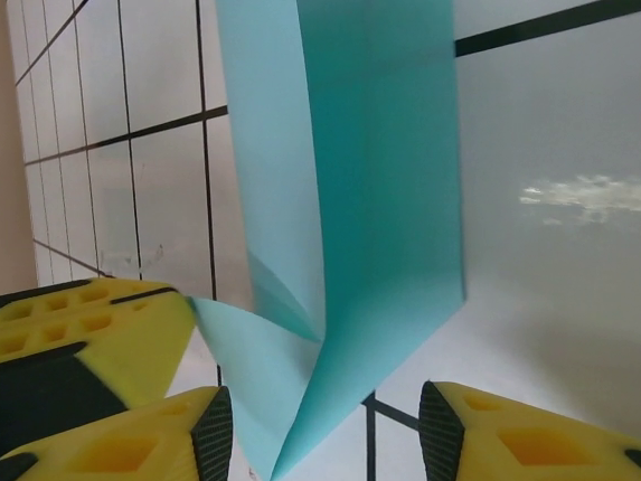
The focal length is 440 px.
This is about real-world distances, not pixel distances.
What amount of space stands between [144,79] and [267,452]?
0.204 m

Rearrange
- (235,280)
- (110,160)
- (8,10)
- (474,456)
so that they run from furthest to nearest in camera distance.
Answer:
(8,10), (110,160), (235,280), (474,456)

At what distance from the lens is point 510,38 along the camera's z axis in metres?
0.096

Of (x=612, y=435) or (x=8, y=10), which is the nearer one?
(x=612, y=435)

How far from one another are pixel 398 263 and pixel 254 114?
3.36 inches

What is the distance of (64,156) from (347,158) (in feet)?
1.224

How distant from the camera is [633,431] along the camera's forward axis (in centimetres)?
8.6

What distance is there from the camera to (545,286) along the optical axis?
0.096 metres

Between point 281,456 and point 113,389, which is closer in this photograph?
point 113,389

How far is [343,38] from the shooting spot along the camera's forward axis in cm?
13.0

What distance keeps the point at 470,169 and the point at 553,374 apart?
0.163ft

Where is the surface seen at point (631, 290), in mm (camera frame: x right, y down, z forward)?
(59, 9, 84)

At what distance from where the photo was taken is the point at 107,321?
141 mm

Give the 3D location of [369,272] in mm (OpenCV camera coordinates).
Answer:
(15, 9, 132)

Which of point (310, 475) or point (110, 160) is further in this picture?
point (110, 160)

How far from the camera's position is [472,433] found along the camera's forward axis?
68 millimetres

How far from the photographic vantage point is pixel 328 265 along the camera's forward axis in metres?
0.145

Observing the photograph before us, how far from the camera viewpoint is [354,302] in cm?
13.8

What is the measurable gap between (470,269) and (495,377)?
2.7cm

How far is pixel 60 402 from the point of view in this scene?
0.123 meters

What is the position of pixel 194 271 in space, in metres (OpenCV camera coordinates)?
(-0.065, 0.016, 0.225)

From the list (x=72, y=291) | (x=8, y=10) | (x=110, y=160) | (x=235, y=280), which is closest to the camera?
(x=72, y=291)

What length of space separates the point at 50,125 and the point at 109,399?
1.332 feet
